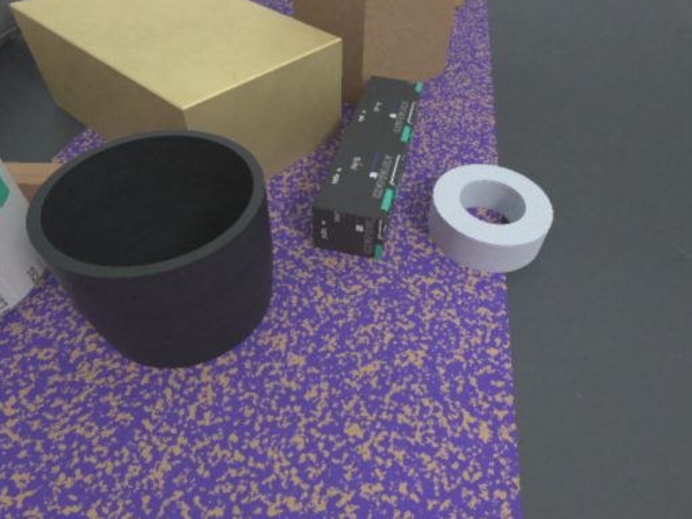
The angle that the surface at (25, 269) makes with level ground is 90°.
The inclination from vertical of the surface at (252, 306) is 4°.
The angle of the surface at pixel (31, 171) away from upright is 90°.
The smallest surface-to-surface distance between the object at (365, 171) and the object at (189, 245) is 2.0 centimetres.
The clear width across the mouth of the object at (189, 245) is 6.5 centimetres.
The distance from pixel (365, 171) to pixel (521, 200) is 7.8 centimetres.
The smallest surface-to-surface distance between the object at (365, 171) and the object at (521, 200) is 1.8 centimetres.
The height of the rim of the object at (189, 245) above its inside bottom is 5.5 centimetres.
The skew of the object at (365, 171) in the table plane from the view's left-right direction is 76°.
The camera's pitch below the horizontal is 50°.
